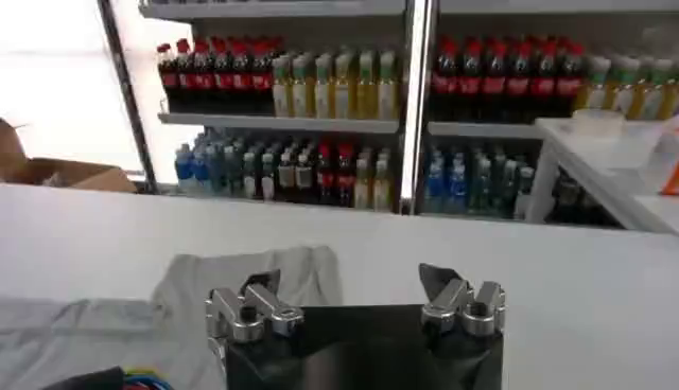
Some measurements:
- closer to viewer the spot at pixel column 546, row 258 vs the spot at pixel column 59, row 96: The spot at pixel column 546, row 258.
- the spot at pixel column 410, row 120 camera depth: 1.03 meters.
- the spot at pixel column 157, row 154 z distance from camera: 2.13 meters.
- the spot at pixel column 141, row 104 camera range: 2.00 meters.
